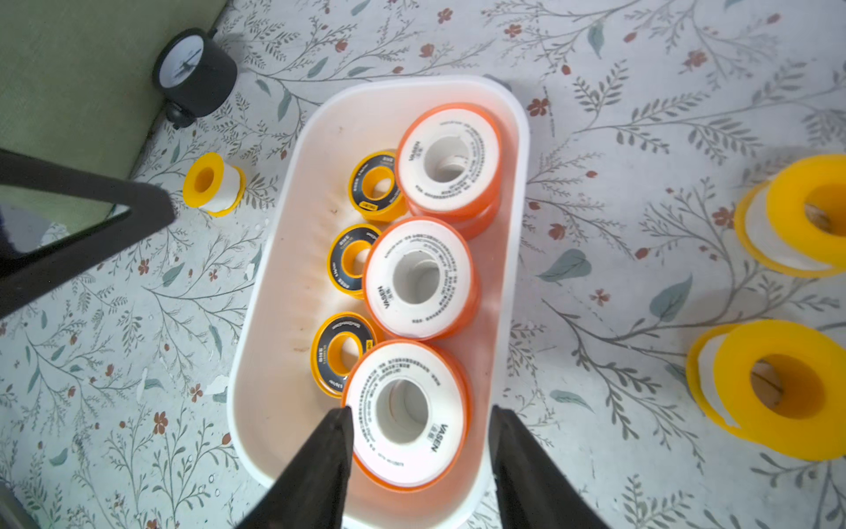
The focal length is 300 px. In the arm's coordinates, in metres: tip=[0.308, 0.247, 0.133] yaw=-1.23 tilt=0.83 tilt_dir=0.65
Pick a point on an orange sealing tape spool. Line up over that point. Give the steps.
Orange sealing tape spool: at (427, 390)
Spot straight below the gripper: (461, 402)
Gap right in the image ≈ -0.018 m
Gap up in the image ≈ 0.005 m
Image right, in the arm's axes = (cos(yaw), sin(yaw)) = (cos(-1.23), sin(-1.23)) = (0.334, -0.942)
Image up, in the arm's axes = (-sin(yaw), cos(yaw)) = (0.942, 0.334)
Move = gap right * image right + gap up * image up = -0.018 * (0.334, -0.942) + 0.005 * (0.942, 0.334) = (-0.001, 0.019) m
Goal = tip + move = (0.308, 0.247) + (-0.001, 0.019) = (0.307, 0.266) m
Length of the move = sqrt((-0.001)^2 + 0.019^2) = 0.019 m
Already lined up (within 0.02 m)? 0.019 < 0.02, so yes
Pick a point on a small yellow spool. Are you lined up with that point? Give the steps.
Small yellow spool: at (215, 180)
Spot straight below the gripper: (461, 402)
Gap right in the image ≈ -0.250 m
Gap up in the image ≈ 0.182 m
Image right, in the arm's axes = (cos(yaw), sin(yaw)) = (cos(-1.23), sin(-1.23)) = (0.334, -0.942)
Image up, in the arm's axes = (-sin(yaw), cos(yaw)) = (0.942, 0.334)
Move = gap right * image right + gap up * image up = -0.250 * (0.334, -0.942) + 0.182 * (0.942, 0.334) = (0.088, 0.296) m
Goal = tip + move = (0.308, 0.247) + (0.088, 0.296) = (0.396, 0.543) m
Length of the move = sqrt(0.088^2 + 0.296^2) = 0.309 m
Lined up (within 0.02 m)? 0.309 >= 0.02, so no
